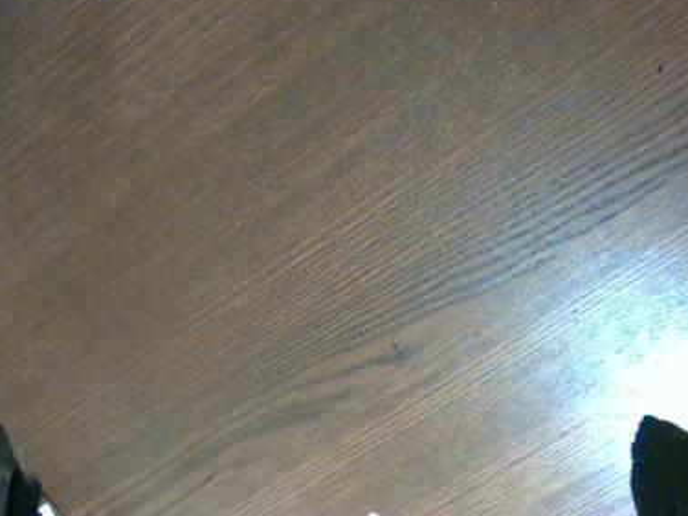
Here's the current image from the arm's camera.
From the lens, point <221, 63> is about 25.3 cm away.
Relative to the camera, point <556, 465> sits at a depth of 29.6 cm.
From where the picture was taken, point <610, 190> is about 27.0 cm away.
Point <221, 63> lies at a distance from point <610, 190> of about 18.0 cm.
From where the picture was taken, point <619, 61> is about 25.9 cm away.
